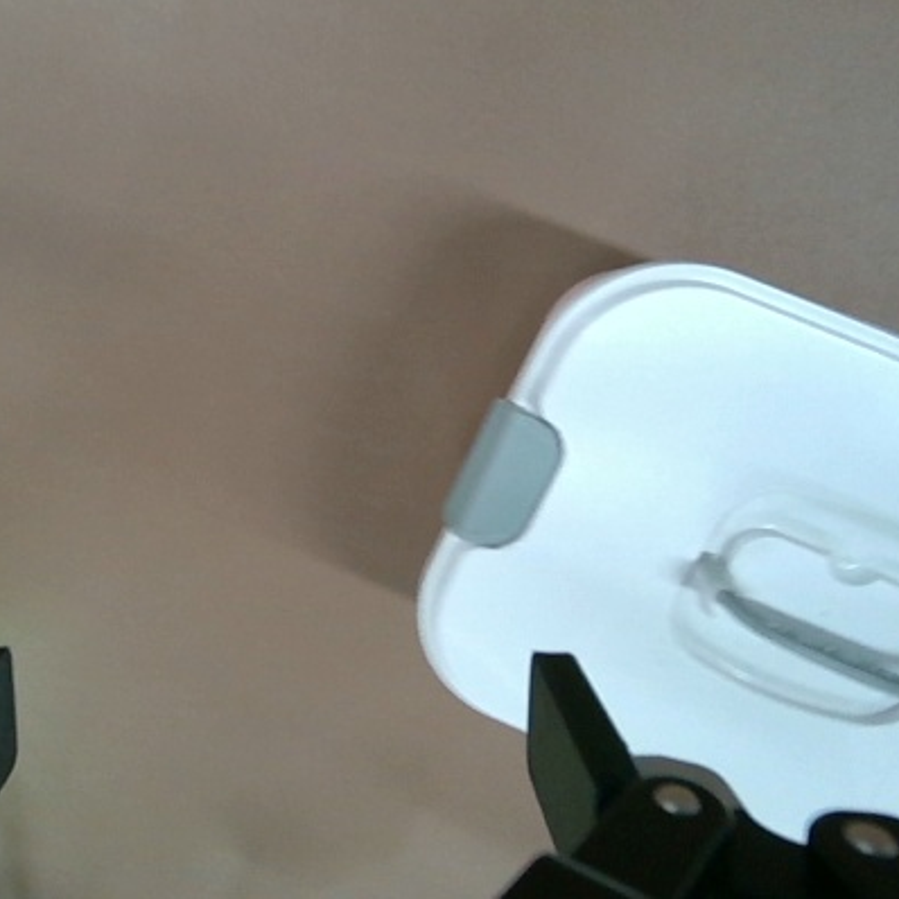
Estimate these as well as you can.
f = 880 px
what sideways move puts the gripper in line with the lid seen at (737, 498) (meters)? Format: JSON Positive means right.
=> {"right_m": 0.189}
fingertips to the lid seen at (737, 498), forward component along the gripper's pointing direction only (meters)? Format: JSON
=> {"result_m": 0.214}
